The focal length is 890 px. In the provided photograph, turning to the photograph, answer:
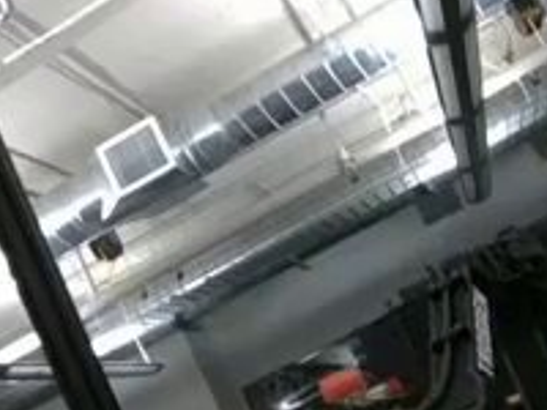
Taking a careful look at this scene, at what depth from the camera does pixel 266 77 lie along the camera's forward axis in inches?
160.11

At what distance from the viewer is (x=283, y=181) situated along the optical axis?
187.57 inches

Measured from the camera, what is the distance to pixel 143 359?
15.904 ft

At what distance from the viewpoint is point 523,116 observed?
4.657m

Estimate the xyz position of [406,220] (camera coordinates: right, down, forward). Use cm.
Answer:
(71.8, 9.1, 484.2)

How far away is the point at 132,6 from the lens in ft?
11.334

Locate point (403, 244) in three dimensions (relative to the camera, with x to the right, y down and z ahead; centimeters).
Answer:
(70.0, 22.2, 480.4)

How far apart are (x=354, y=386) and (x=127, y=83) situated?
1779 mm

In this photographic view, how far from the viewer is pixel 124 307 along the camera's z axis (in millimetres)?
4770

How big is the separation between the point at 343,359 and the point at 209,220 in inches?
40.56

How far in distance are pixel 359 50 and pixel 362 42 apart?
1.44 inches

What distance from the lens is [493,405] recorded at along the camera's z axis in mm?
578

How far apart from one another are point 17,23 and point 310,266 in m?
2.196

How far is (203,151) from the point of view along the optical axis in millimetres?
4112

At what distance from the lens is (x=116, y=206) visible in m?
4.241

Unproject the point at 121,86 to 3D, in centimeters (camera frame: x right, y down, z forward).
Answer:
(-65.1, -50.0, 384.7)
